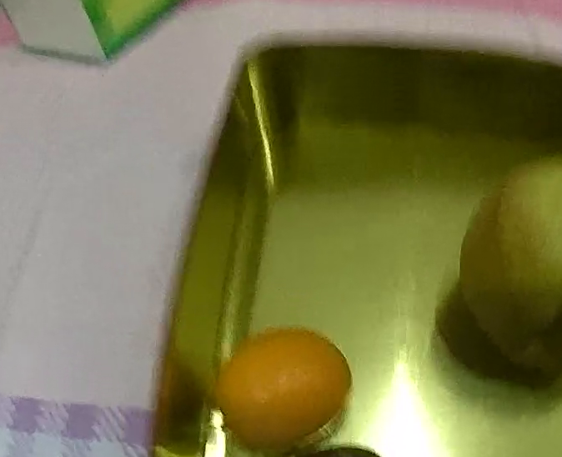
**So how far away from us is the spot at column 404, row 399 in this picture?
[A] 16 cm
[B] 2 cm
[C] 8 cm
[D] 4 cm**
A

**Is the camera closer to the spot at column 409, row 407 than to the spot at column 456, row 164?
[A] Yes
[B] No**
A

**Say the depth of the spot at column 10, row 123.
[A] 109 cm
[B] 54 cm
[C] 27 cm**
C

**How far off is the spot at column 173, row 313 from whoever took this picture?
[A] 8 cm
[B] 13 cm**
B

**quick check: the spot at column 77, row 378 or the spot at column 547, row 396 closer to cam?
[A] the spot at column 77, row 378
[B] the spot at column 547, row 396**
B

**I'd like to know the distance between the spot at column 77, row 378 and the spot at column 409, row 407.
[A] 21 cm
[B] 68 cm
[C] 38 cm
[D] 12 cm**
D

